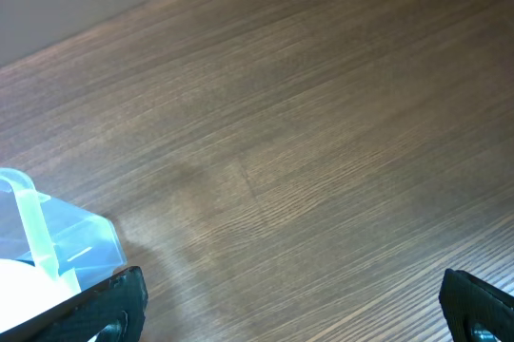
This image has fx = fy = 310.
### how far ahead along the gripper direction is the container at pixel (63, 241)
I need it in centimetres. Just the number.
14.6

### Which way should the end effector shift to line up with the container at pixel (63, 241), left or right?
left

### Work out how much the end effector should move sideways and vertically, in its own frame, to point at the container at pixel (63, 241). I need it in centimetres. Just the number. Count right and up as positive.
(-21.1, -9.9)

